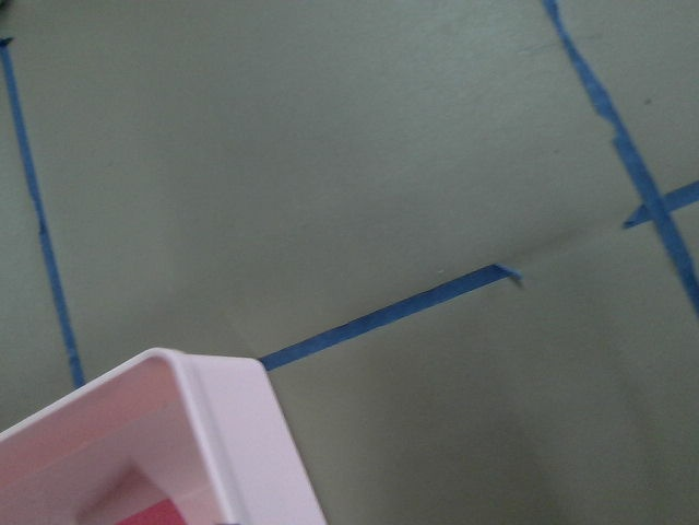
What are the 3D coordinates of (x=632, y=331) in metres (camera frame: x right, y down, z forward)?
(0.156, 0.039, 0.279)

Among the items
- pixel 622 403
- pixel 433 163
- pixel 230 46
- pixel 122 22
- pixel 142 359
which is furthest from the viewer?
pixel 122 22

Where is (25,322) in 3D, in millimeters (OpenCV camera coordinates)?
(-257, 48, 398)

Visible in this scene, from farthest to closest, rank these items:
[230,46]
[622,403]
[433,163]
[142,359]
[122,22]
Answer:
[122,22] → [230,46] → [433,163] → [622,403] → [142,359]

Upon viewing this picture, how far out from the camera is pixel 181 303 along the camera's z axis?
0.360m

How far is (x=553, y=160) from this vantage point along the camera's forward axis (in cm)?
30.0

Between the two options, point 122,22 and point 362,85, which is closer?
point 362,85

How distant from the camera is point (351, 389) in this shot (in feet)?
1.045

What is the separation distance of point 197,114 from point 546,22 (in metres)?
0.247

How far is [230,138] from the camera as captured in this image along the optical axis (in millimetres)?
365

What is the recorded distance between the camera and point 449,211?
314mm

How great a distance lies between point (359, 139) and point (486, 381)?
0.173m

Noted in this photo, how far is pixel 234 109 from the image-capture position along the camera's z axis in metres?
0.367

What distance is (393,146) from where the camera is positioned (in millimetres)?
329

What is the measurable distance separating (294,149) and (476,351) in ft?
0.592

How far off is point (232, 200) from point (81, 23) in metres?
0.218

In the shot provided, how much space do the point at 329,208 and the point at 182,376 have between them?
0.150 metres

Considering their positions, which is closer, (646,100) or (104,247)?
(646,100)

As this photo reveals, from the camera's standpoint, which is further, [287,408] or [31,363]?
[31,363]

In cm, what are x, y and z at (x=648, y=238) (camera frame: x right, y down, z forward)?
(16.6, -1.2, 28.1)

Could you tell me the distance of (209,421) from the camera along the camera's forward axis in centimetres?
23.5

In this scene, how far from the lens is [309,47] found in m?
0.355

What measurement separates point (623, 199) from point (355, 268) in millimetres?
162
